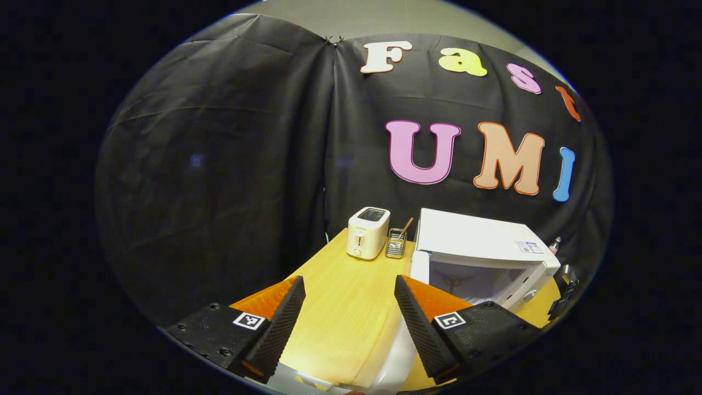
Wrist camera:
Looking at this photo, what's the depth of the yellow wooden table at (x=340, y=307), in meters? 0.375
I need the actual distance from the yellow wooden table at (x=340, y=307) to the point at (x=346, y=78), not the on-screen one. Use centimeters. 107.6
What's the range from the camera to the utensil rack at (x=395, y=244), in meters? 0.623
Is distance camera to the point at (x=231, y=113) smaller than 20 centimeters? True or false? false
